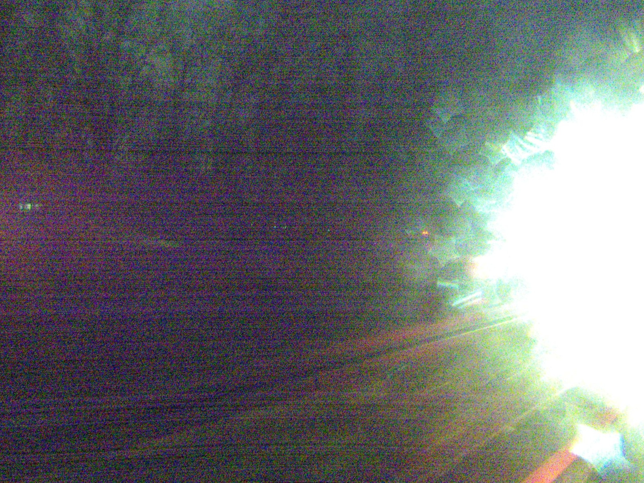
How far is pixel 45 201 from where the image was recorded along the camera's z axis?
12.6ft

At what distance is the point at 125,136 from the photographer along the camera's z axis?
161 inches

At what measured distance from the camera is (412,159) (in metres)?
29.2

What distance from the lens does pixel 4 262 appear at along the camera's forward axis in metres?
3.82

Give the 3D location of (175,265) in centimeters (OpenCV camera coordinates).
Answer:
(-180, 28, 489)

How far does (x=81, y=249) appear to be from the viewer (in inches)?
143

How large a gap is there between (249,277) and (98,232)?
5.89ft

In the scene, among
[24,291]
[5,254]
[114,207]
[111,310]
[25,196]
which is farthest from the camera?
[111,310]

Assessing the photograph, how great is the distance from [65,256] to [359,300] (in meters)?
7.44

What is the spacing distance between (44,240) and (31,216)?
0.30m

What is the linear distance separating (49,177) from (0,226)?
68cm

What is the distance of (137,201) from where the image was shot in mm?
4153

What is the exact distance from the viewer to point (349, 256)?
6332mm

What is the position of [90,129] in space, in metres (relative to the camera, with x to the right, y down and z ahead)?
(-2.52, -1.17, 4.29)

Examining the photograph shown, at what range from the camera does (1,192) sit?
3563mm

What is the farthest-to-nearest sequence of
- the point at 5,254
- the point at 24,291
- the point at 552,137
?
the point at 552,137 → the point at 5,254 → the point at 24,291

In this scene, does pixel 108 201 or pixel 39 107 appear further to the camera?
pixel 108 201

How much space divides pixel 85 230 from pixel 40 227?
596 mm

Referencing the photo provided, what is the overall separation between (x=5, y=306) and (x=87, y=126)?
1899 millimetres

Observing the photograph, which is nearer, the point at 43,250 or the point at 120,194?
the point at 43,250

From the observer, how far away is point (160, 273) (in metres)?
4.54

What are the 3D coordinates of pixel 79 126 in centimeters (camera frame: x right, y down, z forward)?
(-237, -108, 385)

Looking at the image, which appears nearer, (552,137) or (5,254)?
(5,254)
